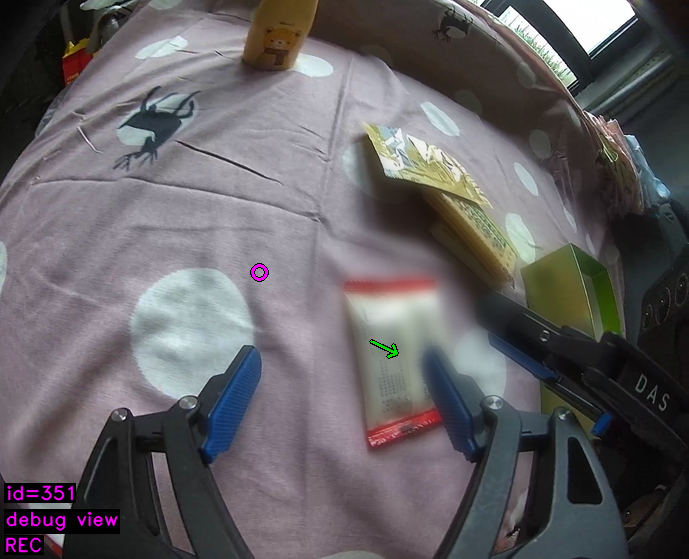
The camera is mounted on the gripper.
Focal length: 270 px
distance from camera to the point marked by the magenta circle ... 14 centimetres.
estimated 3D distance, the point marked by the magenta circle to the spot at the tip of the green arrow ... 9 centimetres.
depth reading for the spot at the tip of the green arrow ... 15 centimetres.
